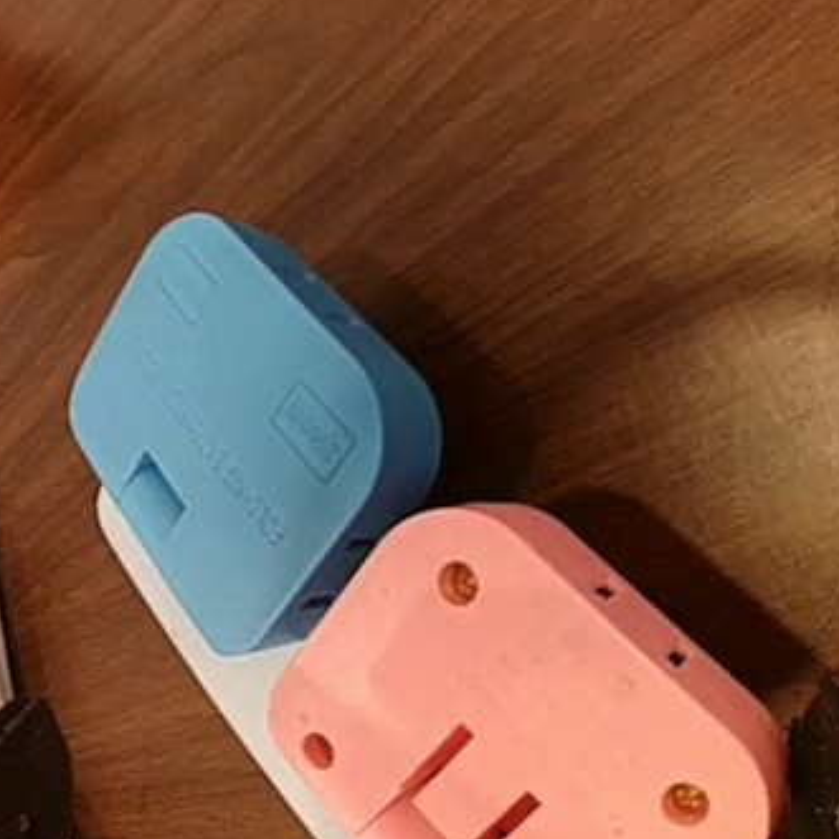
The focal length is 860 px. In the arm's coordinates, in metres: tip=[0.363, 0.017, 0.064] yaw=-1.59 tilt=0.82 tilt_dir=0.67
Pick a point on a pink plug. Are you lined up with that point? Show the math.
Pink plug: at (533, 749)
Spot straight below the gripper: (472, 738)
Offset right in the image ≈ 0.009 m
Offset up in the image ≈ -0.001 m
Image right, in the arm's axes = (cos(yaw), sin(yaw)) = (cos(-1.59), sin(-1.59)) = (-0.019, -1.000)
Image up, in the arm's axes = (-sin(yaw), cos(yaw)) = (1.000, -0.019)
Move = offset right · image right + offset up · image up = 0.009 · (-0.019, -1.000) + (-0.001) · (1.000, -0.019) = (-0.001, -0.009) m
Goal = tip + move = (0.363, 0.017) + (-0.001, -0.009) = (0.362, 0.008) m
Distance to move = √((-0.001)² + (-0.009)²) = 0.009 m
Lined up (within 0.02 m)? 0.009 < 0.02, so yes
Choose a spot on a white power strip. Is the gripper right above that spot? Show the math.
White power strip: at (239, 685)
Spot straight below the gripper: (472, 738)
Offset right in the image ≈ -0.059 m
Offset up in the image ≈ -0.006 m, ignoring height (the point only appears above the landing spot because of the viewpoint)
Image right, in the arm's axes = (cos(yaw), sin(yaw)) = (cos(-1.59), sin(-1.59)) = (-0.019, -1.000)
Image up, in the arm's axes = (-sin(yaw), cos(yaw)) = (1.000, -0.019)
Move = offset right · image right + offset up · image up = -0.059 · (-0.019, -1.000) + (-0.006) · (1.000, -0.019) = (-0.005, 0.059) m
Goal = tip + move = (0.363, 0.017) + (-0.005, 0.059) = (0.358, 0.076) m
Distance to move = √((-0.005)² + 0.059²) = 0.059 m
Lined up (within 0.02 m)? 0.059 ≥ 0.02, so no
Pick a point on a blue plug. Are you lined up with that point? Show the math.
Blue plug: at (257, 429)
Spot straight below the gripper: (472, 738)
Offset right in the image ≈ -0.036 m
Offset up in the image ≈ 0.041 m
Image right, in the arm's axes = (cos(yaw), sin(yaw)) = (cos(-1.59), sin(-1.59)) = (-0.019, -1.000)
Image up, in the arm's axes = (-sin(yaw), cos(yaw)) = (1.000, -0.019)
Move = offset right · image right + offset up · image up = -0.036 · (-0.019, -1.000) + 0.041 · (1.000, -0.019) = (0.042, 0.035) m
Goal = tip + move = (0.363, 0.017) + (0.042, 0.035) = (0.405, 0.052) m
Distance to move = √(0.042² + 0.035²) = 0.055 m
Lined up (within 0.02 m)? 0.055 ≥ 0.02, so no
